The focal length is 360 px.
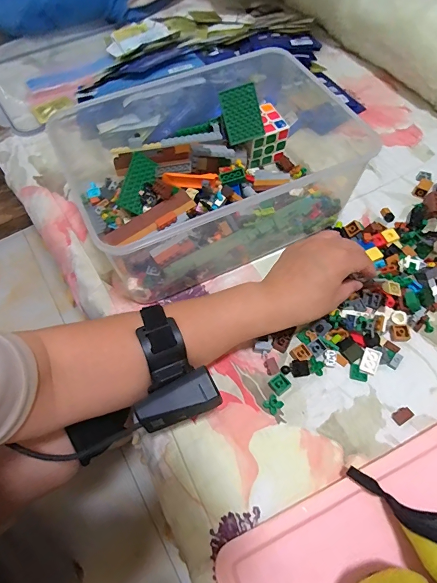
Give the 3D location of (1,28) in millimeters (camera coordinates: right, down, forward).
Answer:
(-386, -468, 640)

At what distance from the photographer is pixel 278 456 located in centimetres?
33.2

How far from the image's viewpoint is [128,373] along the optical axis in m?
0.31

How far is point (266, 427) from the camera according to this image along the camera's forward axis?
0.34 m

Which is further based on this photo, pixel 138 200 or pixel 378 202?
pixel 378 202

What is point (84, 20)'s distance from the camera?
2.250 ft

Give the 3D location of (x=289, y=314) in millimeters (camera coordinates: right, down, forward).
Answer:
(67, 21, 338)

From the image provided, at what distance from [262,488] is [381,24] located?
0.68m

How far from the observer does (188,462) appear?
1.106 feet

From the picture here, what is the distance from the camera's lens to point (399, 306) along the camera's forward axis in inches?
15.63

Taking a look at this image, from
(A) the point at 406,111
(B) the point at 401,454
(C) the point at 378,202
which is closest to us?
(B) the point at 401,454

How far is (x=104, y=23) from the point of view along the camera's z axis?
2.306 feet

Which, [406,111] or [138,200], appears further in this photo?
[406,111]

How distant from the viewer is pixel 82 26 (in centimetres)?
68.9

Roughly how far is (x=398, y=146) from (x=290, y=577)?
552 millimetres

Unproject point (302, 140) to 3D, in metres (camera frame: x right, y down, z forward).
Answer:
(0.128, -0.231, 0.551)

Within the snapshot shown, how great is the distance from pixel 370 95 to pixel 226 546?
0.65m

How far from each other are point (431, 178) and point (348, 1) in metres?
0.35

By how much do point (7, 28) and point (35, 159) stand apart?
0.30m

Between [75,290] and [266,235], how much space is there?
9.78 inches

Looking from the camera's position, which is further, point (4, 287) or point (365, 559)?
point (4, 287)

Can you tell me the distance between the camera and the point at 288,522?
30.3cm

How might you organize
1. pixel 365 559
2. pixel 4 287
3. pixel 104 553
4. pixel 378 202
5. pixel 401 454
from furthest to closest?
pixel 4 287
pixel 104 553
pixel 378 202
pixel 401 454
pixel 365 559
